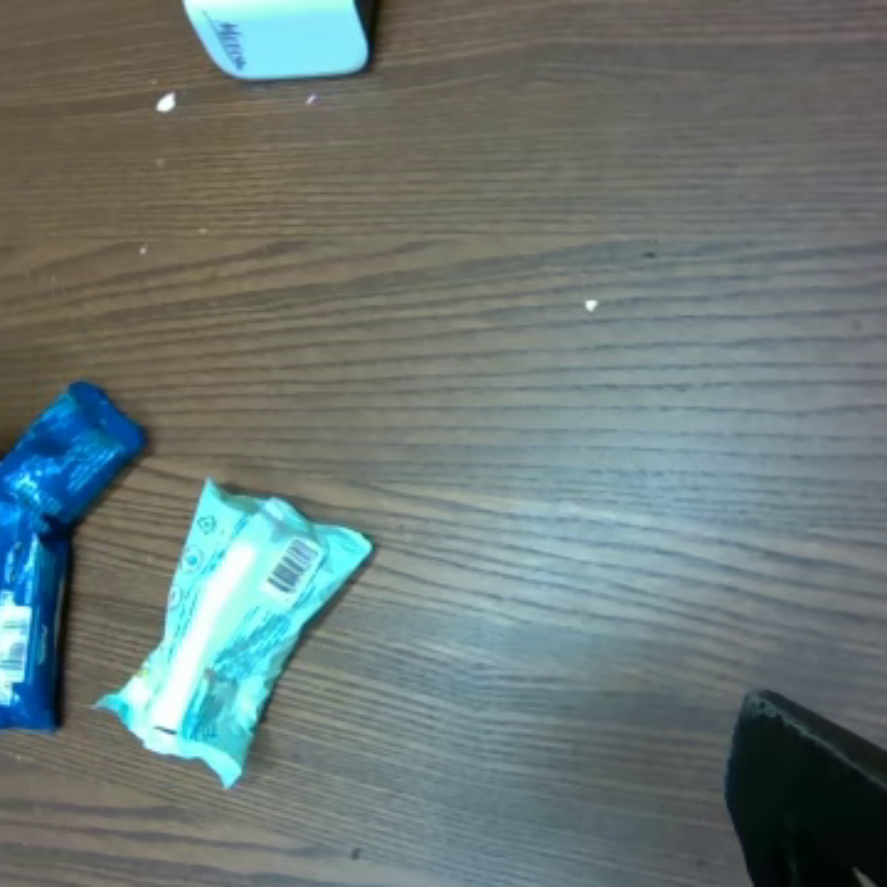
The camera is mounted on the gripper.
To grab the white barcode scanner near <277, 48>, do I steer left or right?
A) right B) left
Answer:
B
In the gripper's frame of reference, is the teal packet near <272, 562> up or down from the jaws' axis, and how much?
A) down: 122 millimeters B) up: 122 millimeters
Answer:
A
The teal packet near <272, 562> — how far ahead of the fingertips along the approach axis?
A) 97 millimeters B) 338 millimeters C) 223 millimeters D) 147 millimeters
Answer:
C
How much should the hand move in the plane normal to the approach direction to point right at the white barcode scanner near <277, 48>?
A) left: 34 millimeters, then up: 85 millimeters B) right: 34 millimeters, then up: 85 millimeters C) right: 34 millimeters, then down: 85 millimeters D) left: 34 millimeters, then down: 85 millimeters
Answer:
A
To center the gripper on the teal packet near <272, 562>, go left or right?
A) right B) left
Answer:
B
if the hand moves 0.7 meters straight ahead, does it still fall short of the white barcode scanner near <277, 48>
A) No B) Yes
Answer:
A
